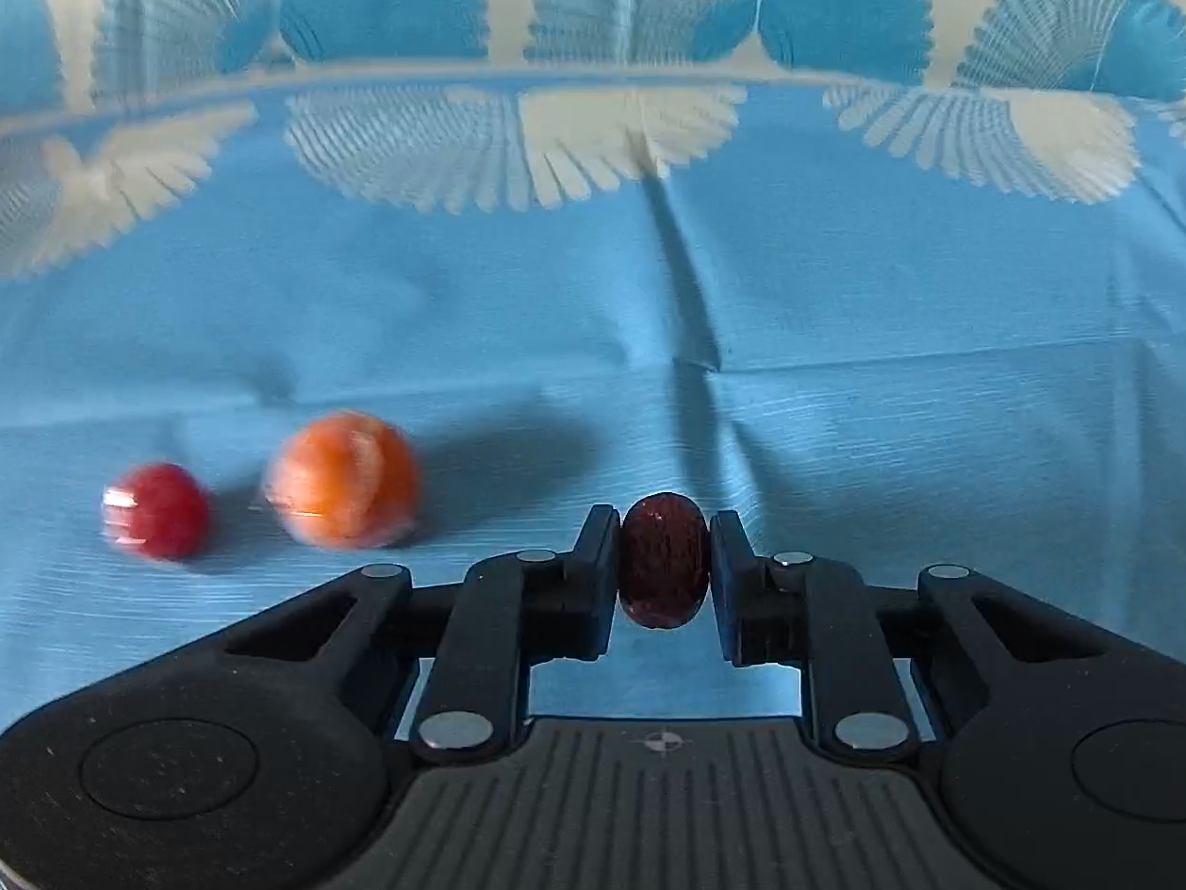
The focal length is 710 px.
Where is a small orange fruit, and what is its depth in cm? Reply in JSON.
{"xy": [344, 479], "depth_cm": 16.4}
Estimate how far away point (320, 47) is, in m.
0.367
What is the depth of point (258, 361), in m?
0.227
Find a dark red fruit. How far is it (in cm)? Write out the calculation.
Position in the image: (664, 535)
Edge pixels: (664, 493), (664, 629)
Span in pixels = 629 - 493 = 136 px
Physical span: about 2.6 cm
Distance from the camera = focal length * physical span / span in pixels = 710 * 2.6 / 136 = 13.6 cm
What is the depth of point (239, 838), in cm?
3.7
